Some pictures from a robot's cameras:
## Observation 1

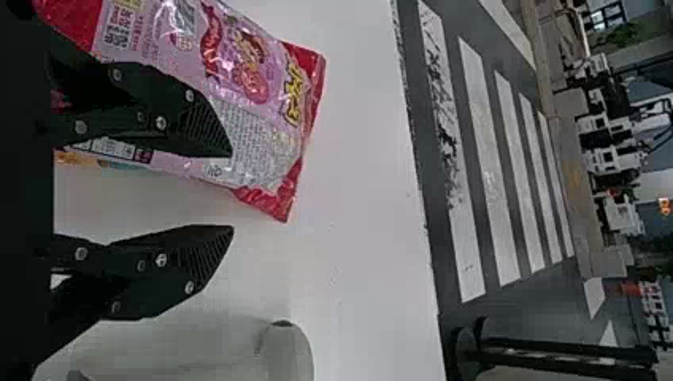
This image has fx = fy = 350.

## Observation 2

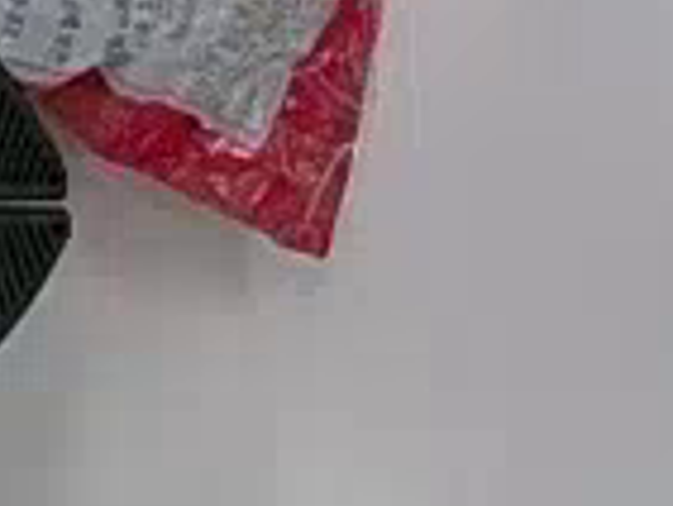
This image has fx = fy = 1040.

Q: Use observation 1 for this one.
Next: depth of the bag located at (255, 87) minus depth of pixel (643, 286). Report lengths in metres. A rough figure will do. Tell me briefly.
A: -10.3 m, approximately.
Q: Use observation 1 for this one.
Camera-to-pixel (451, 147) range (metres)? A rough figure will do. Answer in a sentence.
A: I'd say 2.6 m.
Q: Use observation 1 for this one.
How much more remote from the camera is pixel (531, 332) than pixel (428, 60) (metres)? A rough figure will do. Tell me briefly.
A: Something like 0.6 m.
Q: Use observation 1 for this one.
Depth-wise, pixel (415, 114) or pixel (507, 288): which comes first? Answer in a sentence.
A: The closer one is pixel (415, 114).
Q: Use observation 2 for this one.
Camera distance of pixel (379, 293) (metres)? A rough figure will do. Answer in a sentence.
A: It's 0.3 m away.
